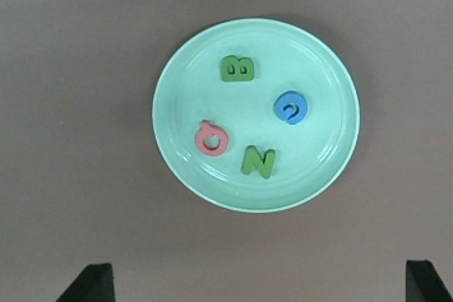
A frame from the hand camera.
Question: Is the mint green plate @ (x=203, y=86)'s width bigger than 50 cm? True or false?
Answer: false

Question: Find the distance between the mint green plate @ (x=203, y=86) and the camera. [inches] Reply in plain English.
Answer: The mint green plate @ (x=203, y=86) lies at roughly 19.1 in from the camera.

